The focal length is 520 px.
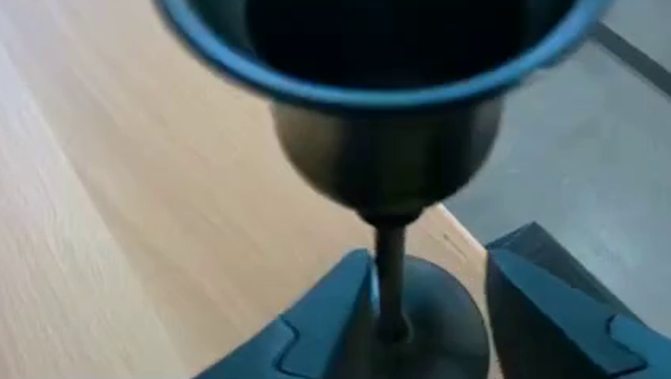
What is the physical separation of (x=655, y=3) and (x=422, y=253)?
1.777m

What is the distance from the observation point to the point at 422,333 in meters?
0.165

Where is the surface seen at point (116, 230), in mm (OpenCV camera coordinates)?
(-88, 17, 221)

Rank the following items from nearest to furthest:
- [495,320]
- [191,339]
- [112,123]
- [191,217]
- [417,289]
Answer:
[495,320] → [417,289] → [191,339] → [191,217] → [112,123]

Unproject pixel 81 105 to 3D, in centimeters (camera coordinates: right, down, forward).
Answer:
(-11.7, -3.9, 25.4)

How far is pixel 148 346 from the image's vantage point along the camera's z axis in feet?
0.644

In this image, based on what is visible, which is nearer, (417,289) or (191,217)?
(417,289)

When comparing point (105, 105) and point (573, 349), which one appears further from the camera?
point (105, 105)

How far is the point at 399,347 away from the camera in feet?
0.534

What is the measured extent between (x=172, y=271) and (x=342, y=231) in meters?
0.068

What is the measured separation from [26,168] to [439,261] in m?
0.183

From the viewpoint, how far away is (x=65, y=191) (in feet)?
0.760

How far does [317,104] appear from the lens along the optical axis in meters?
0.063

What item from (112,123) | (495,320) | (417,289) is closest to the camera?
(495,320)

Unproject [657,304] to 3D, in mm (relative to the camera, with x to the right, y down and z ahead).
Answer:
(732, 262, 1099)

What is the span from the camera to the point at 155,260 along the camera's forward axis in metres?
0.212

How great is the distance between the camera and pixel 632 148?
4.271 ft

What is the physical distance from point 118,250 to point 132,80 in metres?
0.088

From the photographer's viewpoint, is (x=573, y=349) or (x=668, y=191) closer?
(x=573, y=349)

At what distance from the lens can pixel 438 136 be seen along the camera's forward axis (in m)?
0.070

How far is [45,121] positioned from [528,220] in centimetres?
116.3

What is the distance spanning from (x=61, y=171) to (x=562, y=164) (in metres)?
1.283

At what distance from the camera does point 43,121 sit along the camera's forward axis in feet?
0.822
